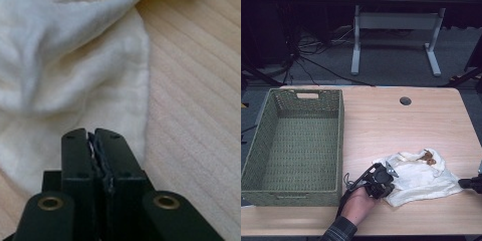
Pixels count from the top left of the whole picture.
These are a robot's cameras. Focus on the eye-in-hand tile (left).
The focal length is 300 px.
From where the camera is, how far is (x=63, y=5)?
0.426ft

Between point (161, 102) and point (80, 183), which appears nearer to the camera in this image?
point (80, 183)

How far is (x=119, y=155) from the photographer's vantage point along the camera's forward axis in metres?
0.09

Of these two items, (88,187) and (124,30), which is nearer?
(88,187)

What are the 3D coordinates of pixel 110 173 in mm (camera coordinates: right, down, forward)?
(-3, 14, 79)

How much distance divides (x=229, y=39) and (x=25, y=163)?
102 mm

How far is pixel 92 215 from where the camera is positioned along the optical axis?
0.252ft

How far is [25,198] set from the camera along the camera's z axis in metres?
0.10

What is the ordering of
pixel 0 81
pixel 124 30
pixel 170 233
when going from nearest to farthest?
pixel 170 233, pixel 0 81, pixel 124 30

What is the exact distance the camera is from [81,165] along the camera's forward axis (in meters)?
0.08

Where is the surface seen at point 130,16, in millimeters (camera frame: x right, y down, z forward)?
(3, -43, 128)

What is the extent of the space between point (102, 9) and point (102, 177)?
7.2 cm

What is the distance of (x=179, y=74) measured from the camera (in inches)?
5.26

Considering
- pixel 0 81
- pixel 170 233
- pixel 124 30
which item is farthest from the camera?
pixel 124 30

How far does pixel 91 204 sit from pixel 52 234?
0.02 metres

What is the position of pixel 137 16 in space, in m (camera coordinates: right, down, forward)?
(0.006, -0.044, 0.134)

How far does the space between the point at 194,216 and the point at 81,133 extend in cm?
4.7

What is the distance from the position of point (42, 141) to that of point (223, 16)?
0.10m

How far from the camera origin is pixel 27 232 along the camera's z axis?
59 millimetres

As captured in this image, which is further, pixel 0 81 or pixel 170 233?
pixel 0 81

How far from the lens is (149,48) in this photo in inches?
5.38

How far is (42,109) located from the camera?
0.10m

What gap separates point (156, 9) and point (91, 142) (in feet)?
0.26
